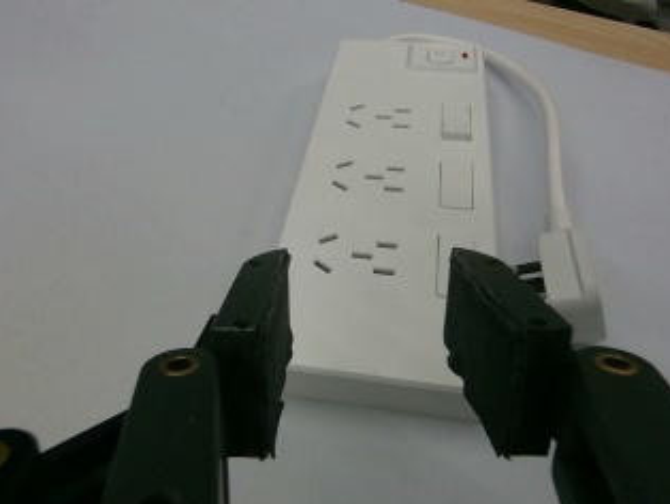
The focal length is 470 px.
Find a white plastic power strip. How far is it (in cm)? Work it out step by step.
Pixel: (395, 189)
Edges: (290, 208), (493, 236)
Span in pixels = √((493 − 290)² + (236 − 208)²) = 205 px
Physical span ≈ 8.4 cm
Distance from the camera = focal length × physical span / span in pixels = 470 × 8.4 / 205 = 19.3 cm
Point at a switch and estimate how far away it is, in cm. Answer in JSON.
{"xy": [457, 182], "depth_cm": 20.2}
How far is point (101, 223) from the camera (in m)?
0.23
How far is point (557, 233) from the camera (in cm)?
17.2
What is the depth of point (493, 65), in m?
0.29
